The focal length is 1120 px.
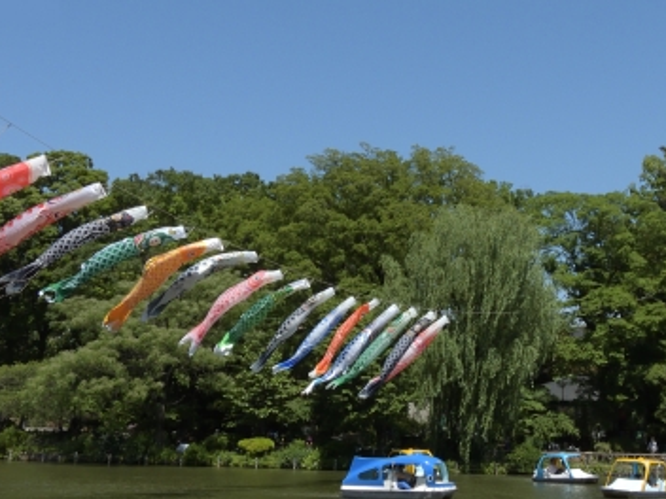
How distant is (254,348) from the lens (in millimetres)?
54154

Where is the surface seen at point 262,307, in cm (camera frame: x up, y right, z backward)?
(-151, -184, -2971)

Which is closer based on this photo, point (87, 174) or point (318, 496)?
point (318, 496)

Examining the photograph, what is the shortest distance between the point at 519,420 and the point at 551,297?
20.1ft

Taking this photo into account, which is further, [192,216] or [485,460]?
[192,216]

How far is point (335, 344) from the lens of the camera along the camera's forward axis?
3216cm

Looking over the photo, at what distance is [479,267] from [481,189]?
14.5 metres

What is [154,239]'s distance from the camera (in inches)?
1032

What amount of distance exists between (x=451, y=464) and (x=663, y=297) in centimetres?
1527

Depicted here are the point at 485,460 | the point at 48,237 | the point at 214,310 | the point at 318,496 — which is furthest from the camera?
the point at 48,237

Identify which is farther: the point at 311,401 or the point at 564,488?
the point at 311,401

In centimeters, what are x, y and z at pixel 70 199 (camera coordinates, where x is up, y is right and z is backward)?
(100, -516, -2262)

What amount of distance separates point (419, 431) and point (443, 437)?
18.0 feet

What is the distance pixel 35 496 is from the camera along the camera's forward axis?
118 feet

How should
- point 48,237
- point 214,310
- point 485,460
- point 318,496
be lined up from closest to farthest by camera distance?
point 214,310 < point 318,496 < point 485,460 < point 48,237

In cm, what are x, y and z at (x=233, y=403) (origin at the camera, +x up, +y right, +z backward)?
(-735, -469, -5436)

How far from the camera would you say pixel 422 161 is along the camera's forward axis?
207ft

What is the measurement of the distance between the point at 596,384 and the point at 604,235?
783cm

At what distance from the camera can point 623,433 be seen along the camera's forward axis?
2280 inches

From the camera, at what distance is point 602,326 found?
177ft

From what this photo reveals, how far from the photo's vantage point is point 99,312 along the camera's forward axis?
172ft

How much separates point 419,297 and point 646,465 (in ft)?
43.0

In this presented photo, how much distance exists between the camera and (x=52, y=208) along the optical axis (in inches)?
888
